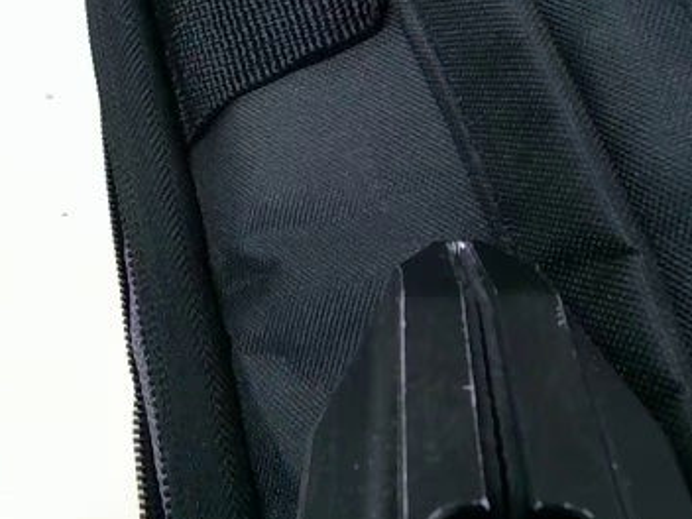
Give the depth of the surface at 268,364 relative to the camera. 10.6 cm
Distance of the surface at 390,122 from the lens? 11.0 cm
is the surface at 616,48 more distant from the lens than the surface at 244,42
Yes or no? no
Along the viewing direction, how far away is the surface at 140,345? 10.9 cm
